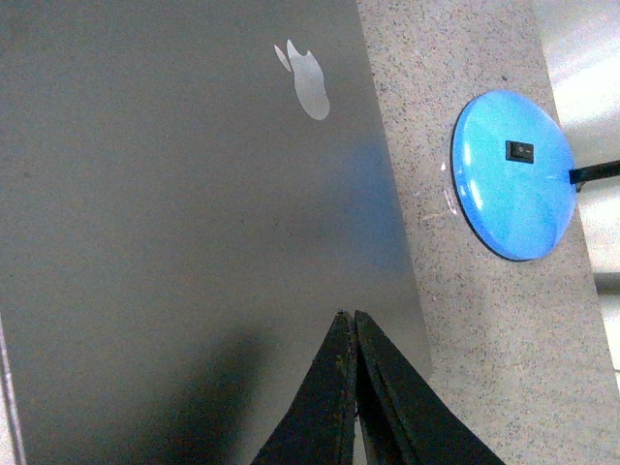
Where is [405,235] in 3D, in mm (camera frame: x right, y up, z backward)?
(58, 1, -236)

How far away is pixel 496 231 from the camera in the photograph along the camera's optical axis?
0.924 ft

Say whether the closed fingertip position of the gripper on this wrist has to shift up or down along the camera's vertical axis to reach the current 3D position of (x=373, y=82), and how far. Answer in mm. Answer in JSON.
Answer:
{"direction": "up", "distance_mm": 120}

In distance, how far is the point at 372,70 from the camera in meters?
0.258

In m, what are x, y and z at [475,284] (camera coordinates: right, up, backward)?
(0.120, -0.034, -0.280)

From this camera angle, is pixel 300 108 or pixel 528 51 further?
pixel 528 51

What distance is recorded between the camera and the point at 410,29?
0.923 ft

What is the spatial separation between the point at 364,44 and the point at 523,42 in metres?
0.207

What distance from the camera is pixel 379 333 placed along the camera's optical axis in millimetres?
88

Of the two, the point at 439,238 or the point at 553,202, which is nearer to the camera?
the point at 439,238

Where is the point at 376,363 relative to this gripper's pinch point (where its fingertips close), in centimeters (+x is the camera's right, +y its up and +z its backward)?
(0.5, -0.3, 2.2)

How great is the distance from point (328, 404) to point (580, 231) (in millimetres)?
392

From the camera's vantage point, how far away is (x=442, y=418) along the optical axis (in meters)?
0.064

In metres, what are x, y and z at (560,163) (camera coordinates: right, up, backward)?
(0.199, 0.059, -0.305)

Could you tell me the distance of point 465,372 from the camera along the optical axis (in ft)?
0.865

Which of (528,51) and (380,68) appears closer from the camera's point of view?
(380,68)

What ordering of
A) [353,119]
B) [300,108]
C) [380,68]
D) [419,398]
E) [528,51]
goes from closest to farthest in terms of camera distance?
[419,398], [300,108], [353,119], [380,68], [528,51]

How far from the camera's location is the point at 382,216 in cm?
22.8

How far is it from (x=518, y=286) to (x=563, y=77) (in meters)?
0.220

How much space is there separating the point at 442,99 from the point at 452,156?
0.045 m

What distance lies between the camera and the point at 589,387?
0.334 metres

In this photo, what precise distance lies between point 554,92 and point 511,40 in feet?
0.240

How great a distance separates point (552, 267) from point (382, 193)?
202mm

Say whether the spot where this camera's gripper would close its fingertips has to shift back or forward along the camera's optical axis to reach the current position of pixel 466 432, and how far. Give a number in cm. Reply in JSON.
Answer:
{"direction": "back", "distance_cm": 3.9}

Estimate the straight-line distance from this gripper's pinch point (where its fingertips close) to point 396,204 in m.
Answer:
0.147

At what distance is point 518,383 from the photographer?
0.289 metres

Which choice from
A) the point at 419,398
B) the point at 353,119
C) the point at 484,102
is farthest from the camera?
the point at 484,102
